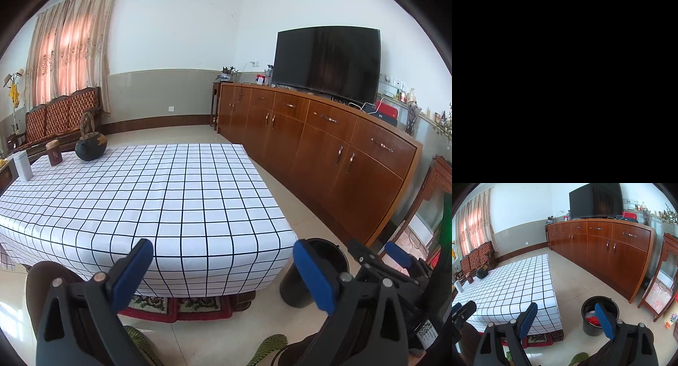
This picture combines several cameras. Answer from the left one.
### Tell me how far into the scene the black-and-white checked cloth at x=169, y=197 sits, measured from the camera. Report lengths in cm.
39.9 centimetres

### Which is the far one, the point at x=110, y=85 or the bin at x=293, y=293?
The point at x=110, y=85

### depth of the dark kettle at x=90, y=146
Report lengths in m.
0.503 metres

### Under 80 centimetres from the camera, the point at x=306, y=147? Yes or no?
No

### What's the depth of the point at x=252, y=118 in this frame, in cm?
161.0 centimetres

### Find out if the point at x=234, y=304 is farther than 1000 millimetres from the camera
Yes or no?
No

